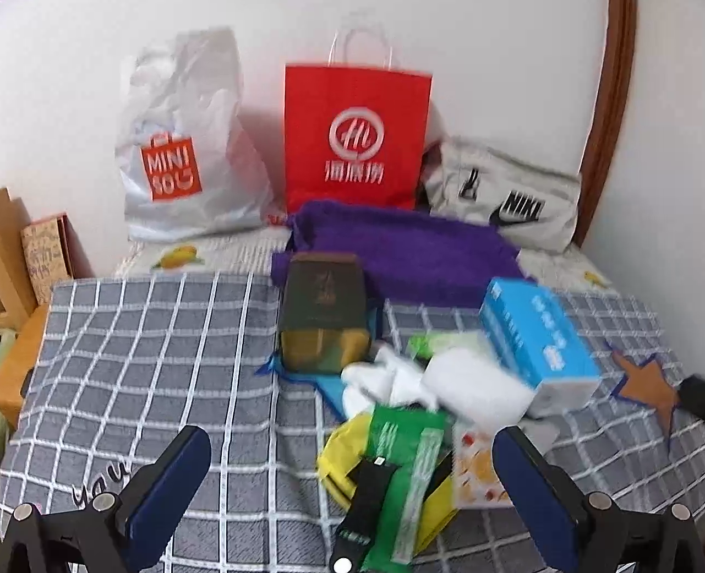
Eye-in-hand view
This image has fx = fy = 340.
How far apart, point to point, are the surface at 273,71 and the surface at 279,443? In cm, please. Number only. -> 61.1
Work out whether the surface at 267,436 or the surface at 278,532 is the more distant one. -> surface at 267,436
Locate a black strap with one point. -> 364,506
